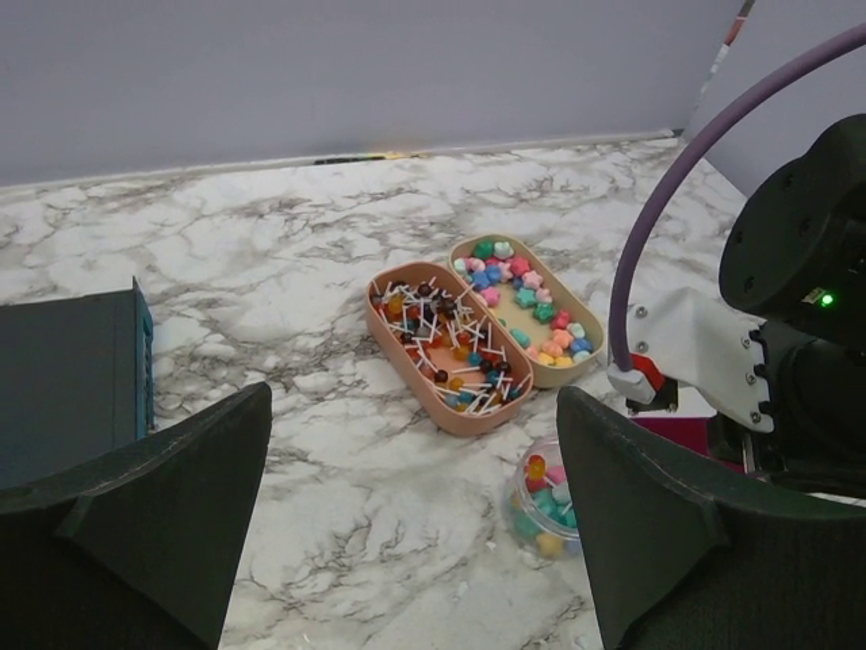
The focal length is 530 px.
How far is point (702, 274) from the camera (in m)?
0.697
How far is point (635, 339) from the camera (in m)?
0.258
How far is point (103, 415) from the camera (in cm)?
40.2
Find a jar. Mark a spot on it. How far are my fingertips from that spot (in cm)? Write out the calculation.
Where the fingertips would meet: at (413, 399), depth ≈ 14.9 cm
Jar: at (543, 527), depth ≈ 41.2 cm
Forward = object depth − fingertip depth = 41.2 − 14.9 = 26.3 cm
Right of the fingertips ≈ 8.9 cm
Down from the fingertips ≈ 13.4 cm
Straight-line distance = √(forward² + right² + down²) = √(26.3² + 8.9² + 13.4²) = 30.8 cm
